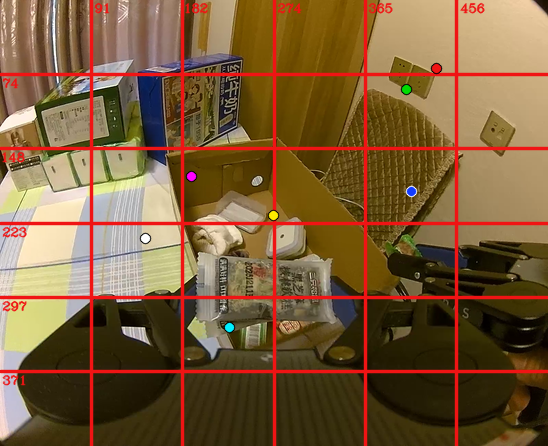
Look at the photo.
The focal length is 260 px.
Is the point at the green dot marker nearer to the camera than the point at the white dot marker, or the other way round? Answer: point at the white dot marker
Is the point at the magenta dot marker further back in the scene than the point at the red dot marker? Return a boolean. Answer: false
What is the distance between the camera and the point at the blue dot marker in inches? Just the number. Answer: 26.5
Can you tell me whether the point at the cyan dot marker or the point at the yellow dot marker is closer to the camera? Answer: point at the cyan dot marker
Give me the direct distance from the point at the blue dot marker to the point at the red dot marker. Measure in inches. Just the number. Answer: 15.7
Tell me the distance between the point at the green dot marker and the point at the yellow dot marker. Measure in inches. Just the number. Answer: 24.7
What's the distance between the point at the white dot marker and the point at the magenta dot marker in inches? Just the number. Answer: 5.6
